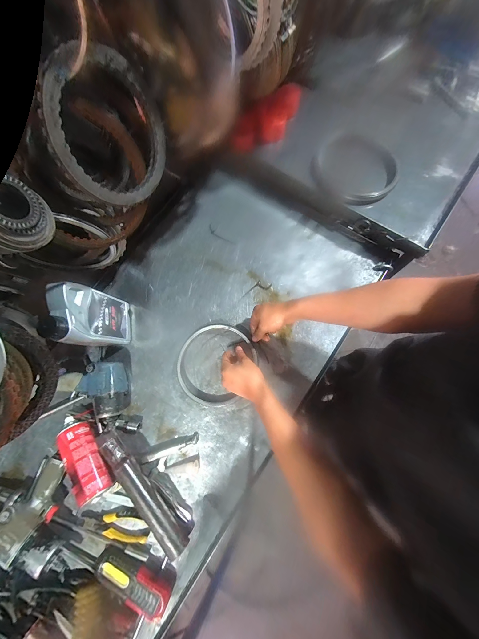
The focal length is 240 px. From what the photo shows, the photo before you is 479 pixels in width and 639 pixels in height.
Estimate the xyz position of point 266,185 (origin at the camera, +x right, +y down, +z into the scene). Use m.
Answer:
(0.074, -0.371, 0.658)

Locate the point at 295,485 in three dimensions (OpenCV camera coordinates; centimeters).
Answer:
(8.4, 25.0, 35.9)

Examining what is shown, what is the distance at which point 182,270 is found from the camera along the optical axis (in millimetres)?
656

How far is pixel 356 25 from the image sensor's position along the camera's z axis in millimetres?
700

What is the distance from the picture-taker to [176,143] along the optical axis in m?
0.465

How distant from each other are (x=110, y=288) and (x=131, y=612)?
2.318 ft

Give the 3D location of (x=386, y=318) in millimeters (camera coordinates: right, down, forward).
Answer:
(245, -1, 398)

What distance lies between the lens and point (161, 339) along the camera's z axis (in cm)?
63.6

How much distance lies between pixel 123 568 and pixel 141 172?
76.5 centimetres

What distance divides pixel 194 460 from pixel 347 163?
0.845 meters

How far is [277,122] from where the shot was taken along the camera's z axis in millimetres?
648

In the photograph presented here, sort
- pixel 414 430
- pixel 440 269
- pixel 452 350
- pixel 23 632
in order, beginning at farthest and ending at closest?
pixel 440 269 → pixel 23 632 → pixel 452 350 → pixel 414 430

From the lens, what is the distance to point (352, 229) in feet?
2.031

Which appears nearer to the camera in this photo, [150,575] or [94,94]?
[94,94]

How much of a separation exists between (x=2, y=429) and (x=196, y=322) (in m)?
0.404

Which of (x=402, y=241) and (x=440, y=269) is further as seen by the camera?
(x=440, y=269)

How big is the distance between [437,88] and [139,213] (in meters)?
0.884

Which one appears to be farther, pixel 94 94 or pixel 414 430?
pixel 94 94

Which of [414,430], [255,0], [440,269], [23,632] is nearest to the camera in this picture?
[414,430]

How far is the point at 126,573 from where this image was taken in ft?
1.586

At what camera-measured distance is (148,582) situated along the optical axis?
0.482 m

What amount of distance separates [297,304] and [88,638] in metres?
0.738

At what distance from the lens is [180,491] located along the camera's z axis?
0.544m
